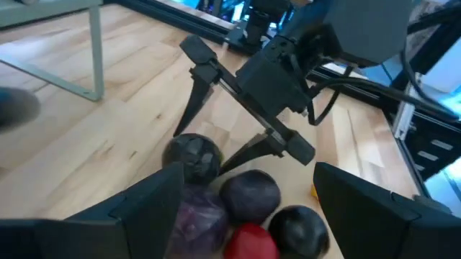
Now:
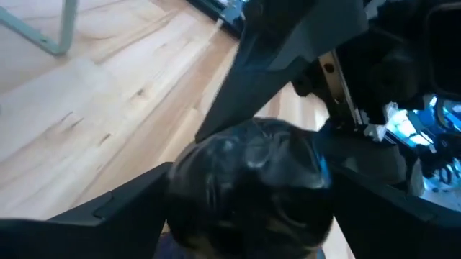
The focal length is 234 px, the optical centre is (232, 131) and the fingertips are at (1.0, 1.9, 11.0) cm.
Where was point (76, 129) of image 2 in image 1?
[112, 151]
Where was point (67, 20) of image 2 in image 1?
[97, 74]
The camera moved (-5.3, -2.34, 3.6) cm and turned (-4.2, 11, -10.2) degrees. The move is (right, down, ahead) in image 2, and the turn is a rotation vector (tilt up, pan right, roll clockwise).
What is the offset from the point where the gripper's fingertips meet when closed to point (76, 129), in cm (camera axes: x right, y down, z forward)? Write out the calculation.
Match in image 1: (112, 151)
Lens distortion: small
With the camera's turn undone = (112, 151) rotated by (4.2, -11, 10.2) degrees = (48, 107)
Disparity in x = 48 - 76 = -28 px
Pixels from centre = 48 - 232 = -184 px
Depth = (focal length * move right - pixels from centre * move ahead) / disparity = (234 * (-5.3) - (-184) * 3.6) / (-28) = (-1240.2 - (-662.4)) / (-28) = -577.8 / (-28) = 20.6 cm
Right of the camera = (x - centre x) * depth / focal length = (76 - 232) * 20.6 / 234 = -13.7 cm
Down from the camera = (y - centre y) * depth / focal length = (129 - 131) * 20.6 / 234 = -0.2 cm
Offset = (right, down, depth) - fingertips = (-13.7, -0.2, 20.6) - (1.0, 1.9, 11.0) = (-14.7, -2.1, 9.6) cm
Between the fingers? no
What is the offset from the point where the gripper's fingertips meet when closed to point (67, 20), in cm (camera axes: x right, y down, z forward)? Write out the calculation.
Match in image 1: (97, 74)
Lens distortion: small
With the camera's turn undone = (97, 74) rotated by (4.2, -11, 10.2) degrees = (41, 14)
Disparity in x = 41 - 67 = -26 px
Pixels from centre = 41 - 232 = -191 px
Depth = (focal length * move right - pixels from centre * move ahead) / disparity = (234 * (-5.3) - (-191) * 3.6) / (-26) = (-1240.2 - (-687.6)) / (-26) = -552.6 / (-26) = 21.3 cm
Right of the camera ≈ -15.2 cm
Down from the camera ≈ -10.2 cm
Offset = (right, down, depth) - fingertips = (-15.2, -10.2, 21.3) - (1.0, 1.9, 11.0) = (-16.2, -12.1, 10.3) cm
Between the fingers? no
